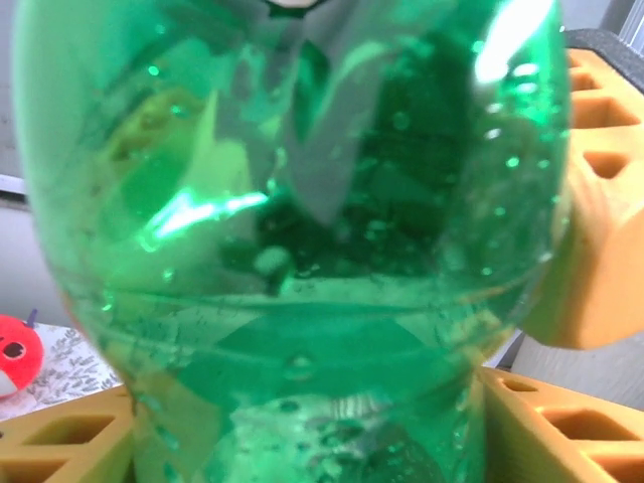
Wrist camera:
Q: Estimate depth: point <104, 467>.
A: about 2.4 inches
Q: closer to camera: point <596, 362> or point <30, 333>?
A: point <30, 333>
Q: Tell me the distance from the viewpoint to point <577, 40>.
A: about 3.1 inches
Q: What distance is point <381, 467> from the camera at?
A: about 2.4 inches
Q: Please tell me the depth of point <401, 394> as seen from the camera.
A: about 2.3 inches
